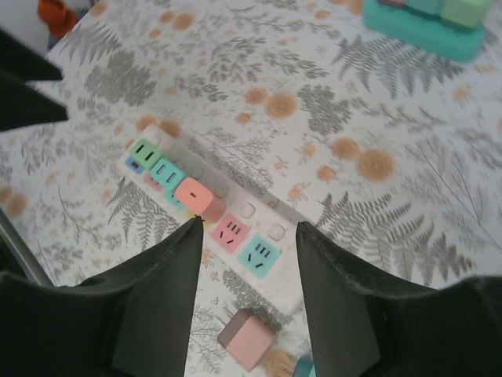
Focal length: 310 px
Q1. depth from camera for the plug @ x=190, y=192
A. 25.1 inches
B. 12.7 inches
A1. B.

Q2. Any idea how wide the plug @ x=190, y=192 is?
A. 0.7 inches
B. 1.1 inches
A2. B.

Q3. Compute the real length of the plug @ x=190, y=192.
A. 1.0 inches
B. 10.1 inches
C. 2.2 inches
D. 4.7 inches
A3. C.

